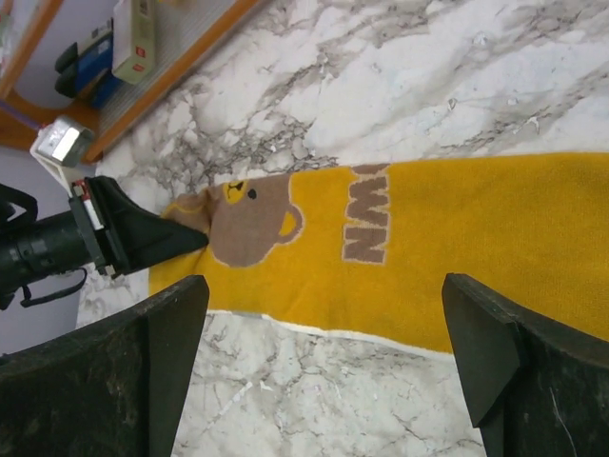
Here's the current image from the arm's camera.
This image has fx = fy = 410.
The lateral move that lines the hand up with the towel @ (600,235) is 14.0 centimeters right.
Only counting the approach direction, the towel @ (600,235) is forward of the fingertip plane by 5.1 centimeters.
